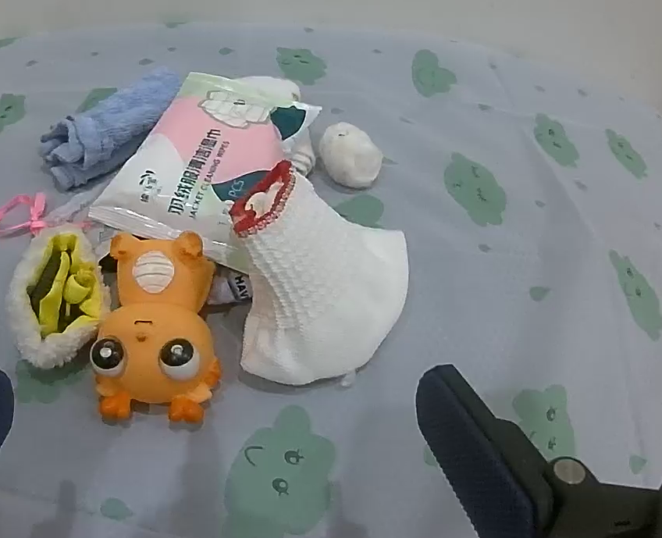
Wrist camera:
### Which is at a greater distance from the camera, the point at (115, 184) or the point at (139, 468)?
the point at (115, 184)

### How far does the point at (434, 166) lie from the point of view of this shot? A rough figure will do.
338 mm

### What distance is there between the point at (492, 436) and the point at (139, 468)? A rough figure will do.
157 mm

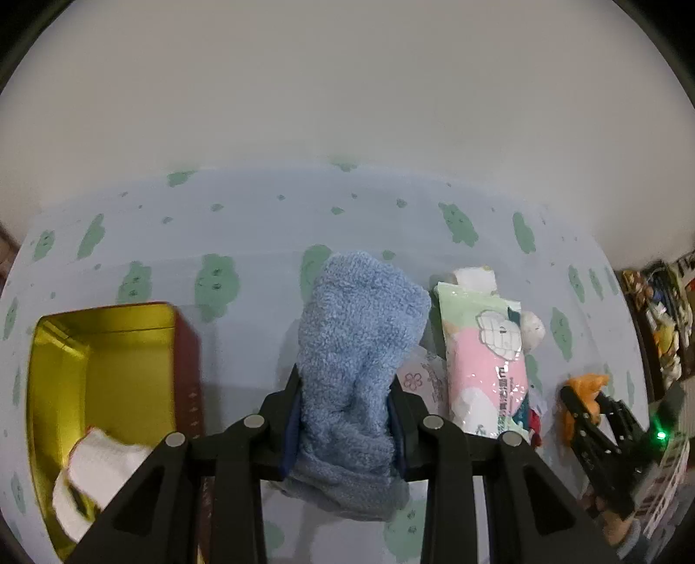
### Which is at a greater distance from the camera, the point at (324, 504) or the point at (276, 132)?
the point at (276, 132)

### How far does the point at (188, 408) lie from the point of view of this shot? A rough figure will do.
142 mm

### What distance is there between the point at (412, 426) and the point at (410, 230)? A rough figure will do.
237 mm

